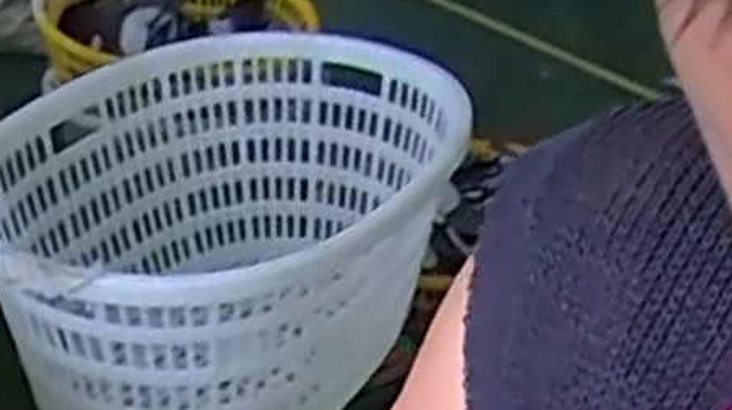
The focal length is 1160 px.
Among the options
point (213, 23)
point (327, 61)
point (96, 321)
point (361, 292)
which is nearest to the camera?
point (96, 321)

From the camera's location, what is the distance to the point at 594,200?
11.88 inches

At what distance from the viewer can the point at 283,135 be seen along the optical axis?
1505mm

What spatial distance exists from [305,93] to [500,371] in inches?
46.04

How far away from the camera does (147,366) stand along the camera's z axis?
1102 millimetres

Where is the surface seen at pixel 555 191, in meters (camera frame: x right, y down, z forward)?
(0.050, -0.004, 0.311)

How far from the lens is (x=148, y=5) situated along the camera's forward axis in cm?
216.8

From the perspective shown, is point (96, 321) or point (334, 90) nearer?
point (96, 321)

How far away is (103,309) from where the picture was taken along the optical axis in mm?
1031

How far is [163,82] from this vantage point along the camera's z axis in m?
1.419

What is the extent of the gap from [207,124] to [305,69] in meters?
0.148

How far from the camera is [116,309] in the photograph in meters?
1.028

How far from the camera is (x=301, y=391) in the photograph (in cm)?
125.4

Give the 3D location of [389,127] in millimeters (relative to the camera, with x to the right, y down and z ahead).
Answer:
(29, -97, 1460)

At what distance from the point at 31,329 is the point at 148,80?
38.7cm

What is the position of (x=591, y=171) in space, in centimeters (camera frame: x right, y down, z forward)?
(5.9, -0.9, 30.7)

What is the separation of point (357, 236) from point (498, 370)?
76.7 centimetres

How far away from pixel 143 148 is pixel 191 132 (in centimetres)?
7.6

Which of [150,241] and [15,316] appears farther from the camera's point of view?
[150,241]

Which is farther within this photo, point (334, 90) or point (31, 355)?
point (334, 90)

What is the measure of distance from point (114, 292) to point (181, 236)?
0.506 meters

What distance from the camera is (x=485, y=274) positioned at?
32.8 centimetres

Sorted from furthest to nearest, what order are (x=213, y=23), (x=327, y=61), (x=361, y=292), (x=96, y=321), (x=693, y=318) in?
(x=213, y=23), (x=327, y=61), (x=361, y=292), (x=96, y=321), (x=693, y=318)
